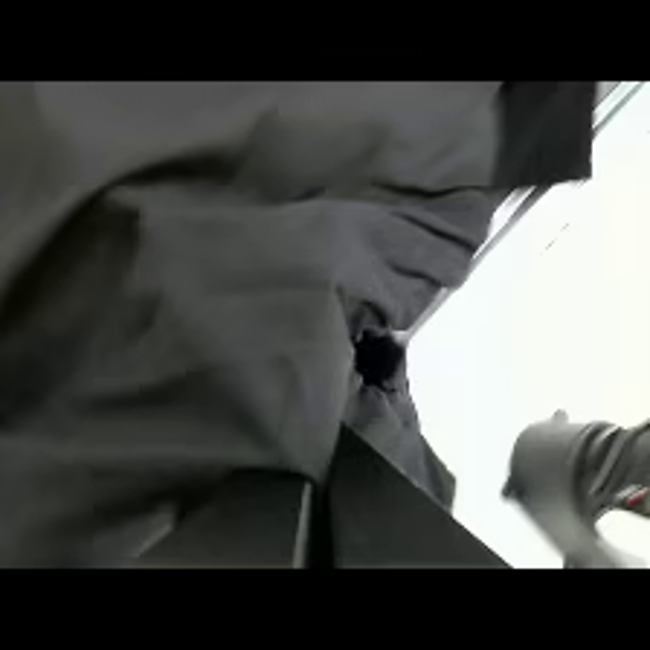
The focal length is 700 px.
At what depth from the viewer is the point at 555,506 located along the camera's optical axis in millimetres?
561

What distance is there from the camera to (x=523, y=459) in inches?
22.74

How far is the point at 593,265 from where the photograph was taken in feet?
2.018

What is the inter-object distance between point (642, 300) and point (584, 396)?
4.51 inches

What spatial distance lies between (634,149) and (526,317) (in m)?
0.203

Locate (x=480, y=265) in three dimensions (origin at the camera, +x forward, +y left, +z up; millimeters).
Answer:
(563, -143, 57)

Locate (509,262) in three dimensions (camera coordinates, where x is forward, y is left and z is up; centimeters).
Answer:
(57.5, -17.0, 6.1)

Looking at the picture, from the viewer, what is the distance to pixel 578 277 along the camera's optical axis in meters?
0.607

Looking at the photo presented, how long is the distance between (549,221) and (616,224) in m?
0.080

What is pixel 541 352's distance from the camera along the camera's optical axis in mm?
589

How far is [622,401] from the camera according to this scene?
619mm

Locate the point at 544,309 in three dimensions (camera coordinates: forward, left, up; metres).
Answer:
(0.589, -0.203, 0.023)

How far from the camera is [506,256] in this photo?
0.574 meters

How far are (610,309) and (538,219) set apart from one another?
11.1 centimetres

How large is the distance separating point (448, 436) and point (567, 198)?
23.7 centimetres

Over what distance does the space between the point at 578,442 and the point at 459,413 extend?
9.8 centimetres

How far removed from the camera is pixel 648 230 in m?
0.646

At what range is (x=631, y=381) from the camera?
62.5cm
